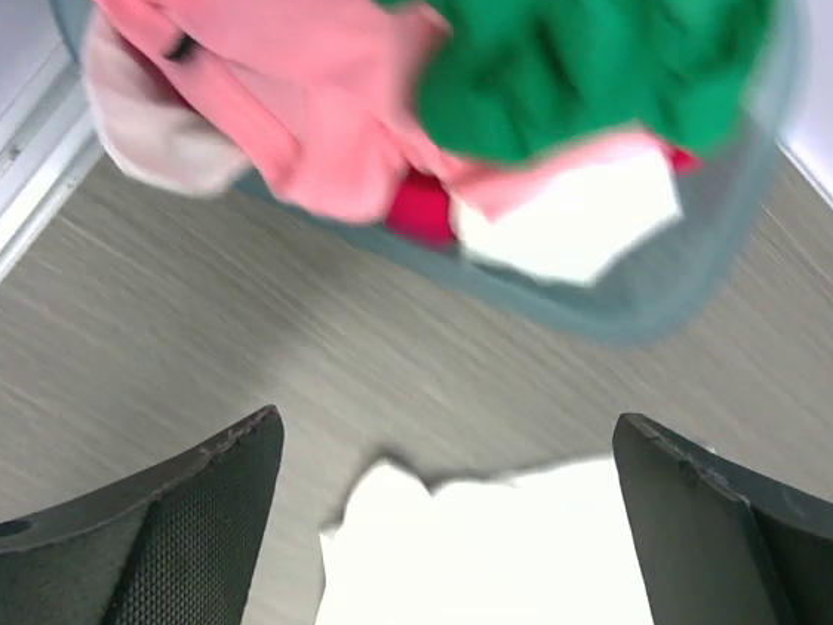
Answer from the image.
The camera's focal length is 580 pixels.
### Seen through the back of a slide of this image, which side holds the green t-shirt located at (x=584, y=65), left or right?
Left

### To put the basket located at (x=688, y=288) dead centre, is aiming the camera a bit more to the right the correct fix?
Yes

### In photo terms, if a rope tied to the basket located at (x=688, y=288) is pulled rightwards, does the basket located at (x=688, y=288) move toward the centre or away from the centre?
Away from the centre

